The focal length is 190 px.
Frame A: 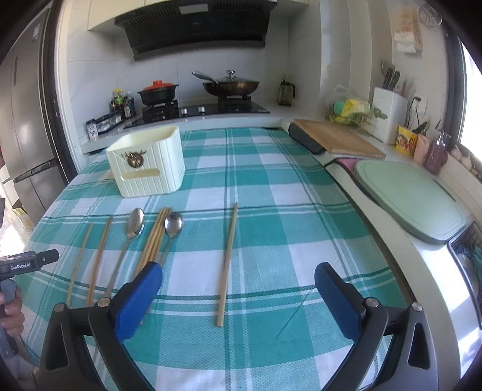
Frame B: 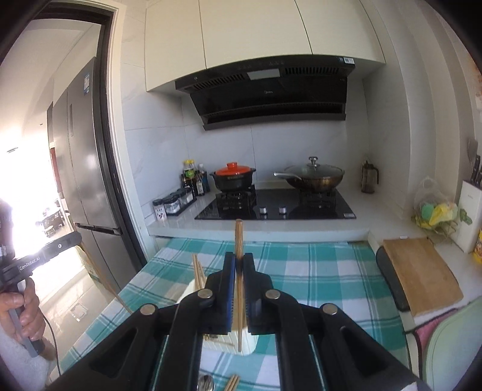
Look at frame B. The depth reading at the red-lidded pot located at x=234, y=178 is 91 centimetres.
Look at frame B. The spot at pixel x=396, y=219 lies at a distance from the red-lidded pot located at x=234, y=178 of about 81 centimetres.
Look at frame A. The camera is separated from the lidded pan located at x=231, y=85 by 78 centimetres.
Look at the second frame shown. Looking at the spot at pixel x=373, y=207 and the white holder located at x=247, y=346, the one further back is the spot at pixel x=373, y=207.
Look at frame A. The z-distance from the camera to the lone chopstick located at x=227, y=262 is 26 centimetres.
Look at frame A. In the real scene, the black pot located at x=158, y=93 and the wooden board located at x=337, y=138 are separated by 90 centimetres, point to point.
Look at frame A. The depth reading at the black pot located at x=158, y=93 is 79 centimetres.
